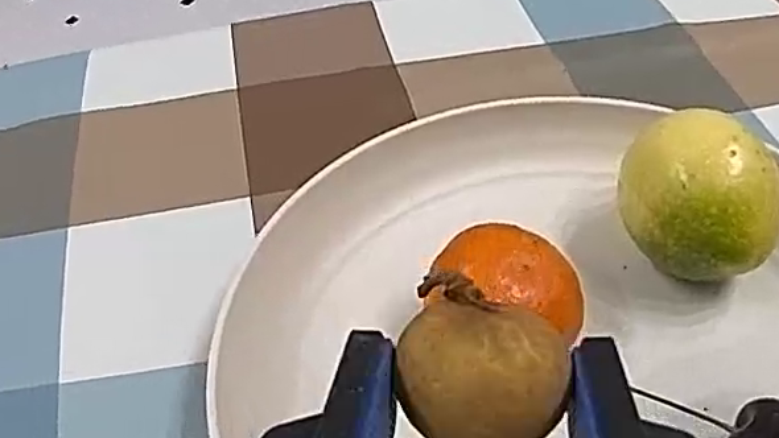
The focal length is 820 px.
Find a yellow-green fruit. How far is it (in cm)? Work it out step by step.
Pixel: (697, 174)
Edges: (701, 110), (701, 281)
Apparent size = 281 - 110 = 171 px
Actual size ≈ 5.9 cm
Depth = focal length × actual size / apparent size = 820 × 5.9 / 171 = 28.3 cm
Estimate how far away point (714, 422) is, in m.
0.24
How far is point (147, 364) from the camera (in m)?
0.26
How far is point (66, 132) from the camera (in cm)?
35.1
